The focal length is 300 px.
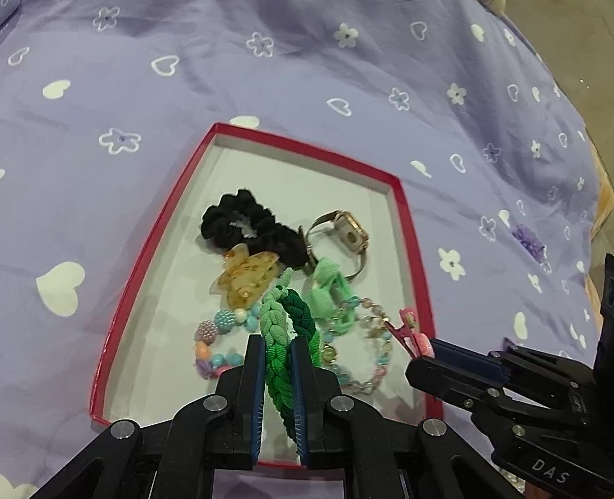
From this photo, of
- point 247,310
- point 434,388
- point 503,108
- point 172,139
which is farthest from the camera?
point 503,108

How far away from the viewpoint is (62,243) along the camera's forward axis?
16.3cm

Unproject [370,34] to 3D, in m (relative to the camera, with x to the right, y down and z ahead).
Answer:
(0.114, -0.355, 0.401)

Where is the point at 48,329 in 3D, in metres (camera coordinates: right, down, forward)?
(-0.157, 0.047, 0.130)

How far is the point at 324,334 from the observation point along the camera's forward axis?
20.9cm

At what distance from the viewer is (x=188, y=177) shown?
23.6 cm

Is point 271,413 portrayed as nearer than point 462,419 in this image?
Yes

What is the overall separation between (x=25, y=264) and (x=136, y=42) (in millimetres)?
333

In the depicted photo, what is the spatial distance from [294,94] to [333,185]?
152mm

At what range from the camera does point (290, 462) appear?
0.445 ft

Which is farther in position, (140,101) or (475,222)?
(475,222)

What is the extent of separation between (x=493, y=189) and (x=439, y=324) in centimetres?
39.7

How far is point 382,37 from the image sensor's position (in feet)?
1.34

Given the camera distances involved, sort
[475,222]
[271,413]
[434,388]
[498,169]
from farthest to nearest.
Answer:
[498,169] > [475,222] > [271,413] > [434,388]

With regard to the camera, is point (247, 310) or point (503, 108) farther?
point (503, 108)

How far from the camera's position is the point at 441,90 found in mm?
475

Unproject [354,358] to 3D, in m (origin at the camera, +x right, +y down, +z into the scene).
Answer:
(0.035, 0.077, 0.206)

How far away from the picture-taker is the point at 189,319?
18.2cm

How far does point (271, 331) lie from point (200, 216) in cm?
15.1

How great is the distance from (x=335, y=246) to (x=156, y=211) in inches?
6.07

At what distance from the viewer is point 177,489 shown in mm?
42

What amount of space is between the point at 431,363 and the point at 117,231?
8.64 inches

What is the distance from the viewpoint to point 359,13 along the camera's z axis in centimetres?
37.7
